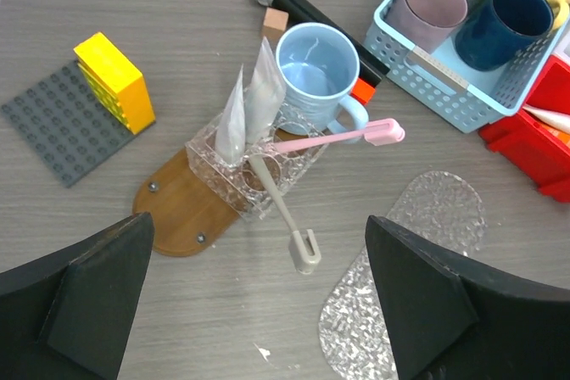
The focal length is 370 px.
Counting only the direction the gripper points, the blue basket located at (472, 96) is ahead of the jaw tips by 28 centimetres.
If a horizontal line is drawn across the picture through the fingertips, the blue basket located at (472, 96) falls above it.
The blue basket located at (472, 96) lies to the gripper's right.
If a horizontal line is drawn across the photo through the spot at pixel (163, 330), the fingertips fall above it.
